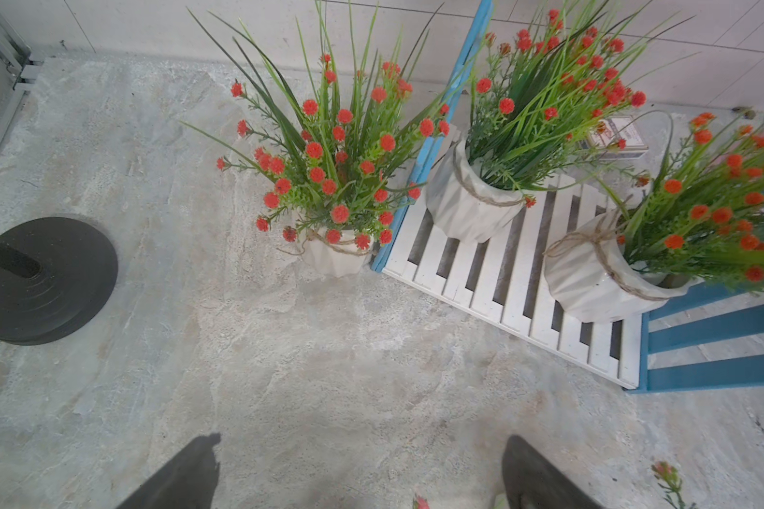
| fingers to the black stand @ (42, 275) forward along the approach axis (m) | 0.188 |
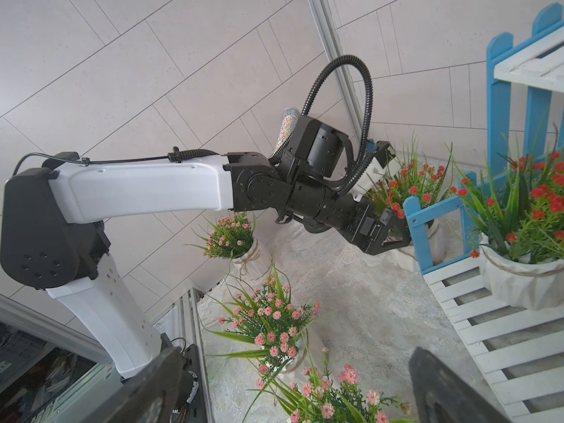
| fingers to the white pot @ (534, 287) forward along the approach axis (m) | 0.154 |
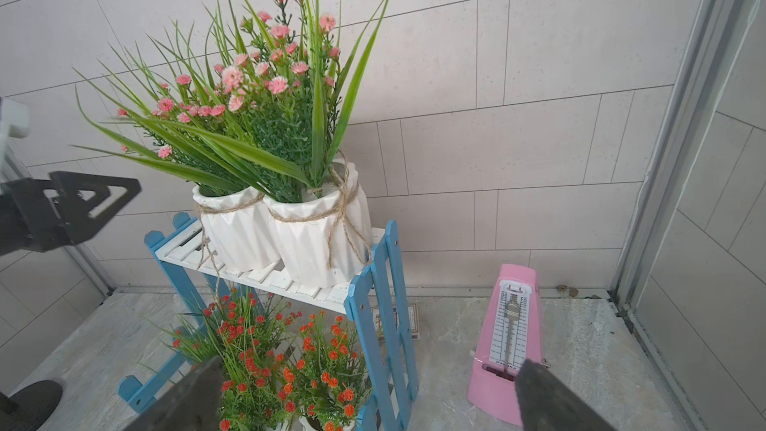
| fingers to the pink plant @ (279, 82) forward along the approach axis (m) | 0.123 |
